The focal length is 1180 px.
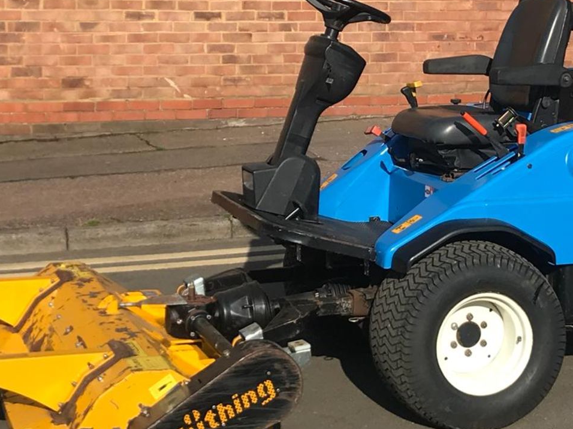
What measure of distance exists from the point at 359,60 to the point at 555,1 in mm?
927

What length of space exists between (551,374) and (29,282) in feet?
7.04

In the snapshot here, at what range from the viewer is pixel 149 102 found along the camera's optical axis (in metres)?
10.0

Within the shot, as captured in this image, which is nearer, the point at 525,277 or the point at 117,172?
the point at 525,277

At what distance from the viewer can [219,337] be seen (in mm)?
4242

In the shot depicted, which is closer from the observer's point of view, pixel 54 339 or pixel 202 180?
pixel 54 339

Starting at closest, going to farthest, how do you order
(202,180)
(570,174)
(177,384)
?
1. (177,384)
2. (570,174)
3. (202,180)

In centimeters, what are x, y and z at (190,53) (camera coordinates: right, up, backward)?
(-82, 137, -1002)

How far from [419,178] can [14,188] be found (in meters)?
3.93

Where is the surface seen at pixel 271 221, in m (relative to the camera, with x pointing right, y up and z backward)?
(-0.06, -0.03, -4.77)

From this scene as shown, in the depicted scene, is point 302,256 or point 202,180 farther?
point 202,180

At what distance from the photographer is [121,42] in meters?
9.85

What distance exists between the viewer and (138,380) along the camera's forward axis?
397 centimetres

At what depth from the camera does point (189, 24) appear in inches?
392

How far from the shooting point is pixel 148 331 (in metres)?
4.45

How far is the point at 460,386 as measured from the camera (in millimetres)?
4648

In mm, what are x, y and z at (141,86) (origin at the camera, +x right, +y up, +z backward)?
(-1223, 1082, -9991)

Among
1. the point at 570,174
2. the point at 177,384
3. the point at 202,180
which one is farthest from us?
the point at 202,180

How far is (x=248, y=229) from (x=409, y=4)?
11.4 feet

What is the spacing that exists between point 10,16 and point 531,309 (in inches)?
246

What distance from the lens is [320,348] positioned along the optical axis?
5.58 meters

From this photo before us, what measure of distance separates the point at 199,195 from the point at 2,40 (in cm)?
261

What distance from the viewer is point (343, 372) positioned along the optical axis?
17.4 ft
